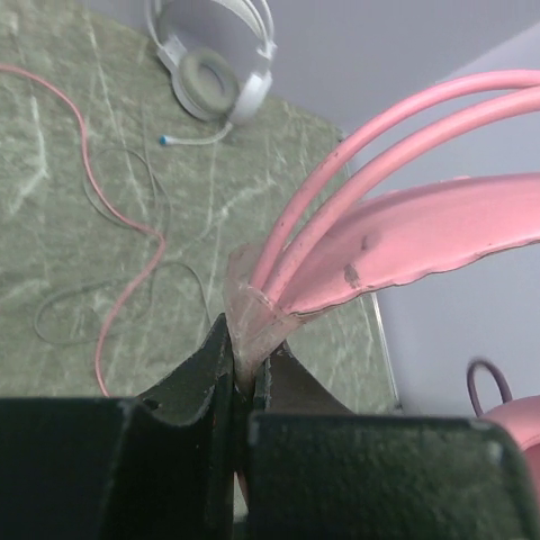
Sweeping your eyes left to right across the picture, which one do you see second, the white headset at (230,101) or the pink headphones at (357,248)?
The pink headphones.
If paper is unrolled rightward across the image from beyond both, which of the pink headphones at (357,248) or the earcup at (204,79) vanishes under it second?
The pink headphones.
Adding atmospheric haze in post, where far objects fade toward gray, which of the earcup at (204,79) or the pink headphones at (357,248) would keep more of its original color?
The pink headphones.
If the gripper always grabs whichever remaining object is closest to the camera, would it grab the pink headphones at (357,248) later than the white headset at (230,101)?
No.
